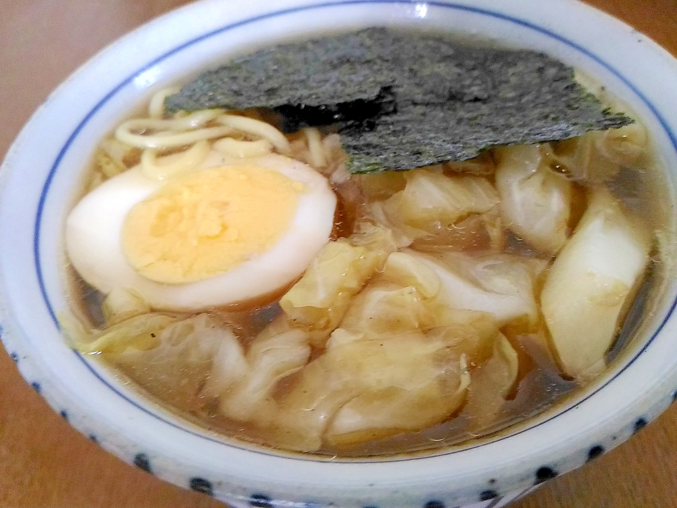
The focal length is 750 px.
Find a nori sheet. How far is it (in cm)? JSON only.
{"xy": [405, 95], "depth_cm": 16.9}
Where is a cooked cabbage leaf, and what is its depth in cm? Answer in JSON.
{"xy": [370, 387], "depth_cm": 13.0}
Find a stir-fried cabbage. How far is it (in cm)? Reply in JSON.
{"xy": [593, 284], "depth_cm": 13.9}
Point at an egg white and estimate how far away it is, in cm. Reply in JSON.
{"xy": [213, 290], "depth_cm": 15.4}
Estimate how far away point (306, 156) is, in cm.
17.5
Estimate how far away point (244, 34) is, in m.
0.194
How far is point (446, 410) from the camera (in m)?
0.132
